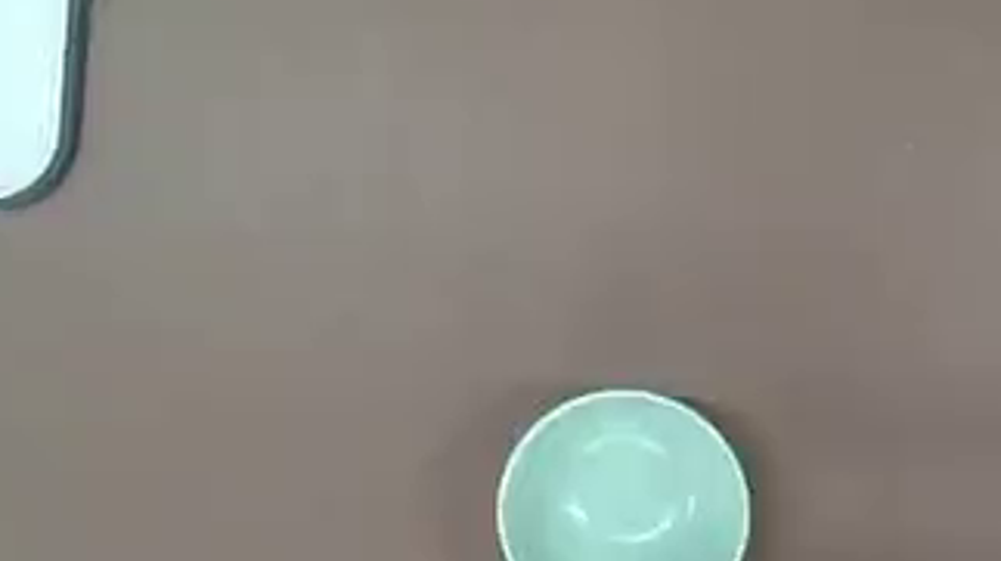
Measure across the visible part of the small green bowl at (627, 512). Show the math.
Actual size ≈ 12.7 cm
Edges: (497, 514), (748, 514)
Size in the image = 748 − 497 = 251 px
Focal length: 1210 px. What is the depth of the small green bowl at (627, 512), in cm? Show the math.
Distance from the camera = focal length × actual size ÷ size in the image = 1210 × 12.7 ÷ 251 = 61.2 cm
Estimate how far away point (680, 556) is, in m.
0.62
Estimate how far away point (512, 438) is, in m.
0.63
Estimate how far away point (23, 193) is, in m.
0.60
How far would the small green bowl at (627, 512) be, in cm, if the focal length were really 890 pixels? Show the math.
Distance from the camera = focal length × actual size ÷ size in the image = 890 × 12.7 ÷ 251 = 45.0 cm
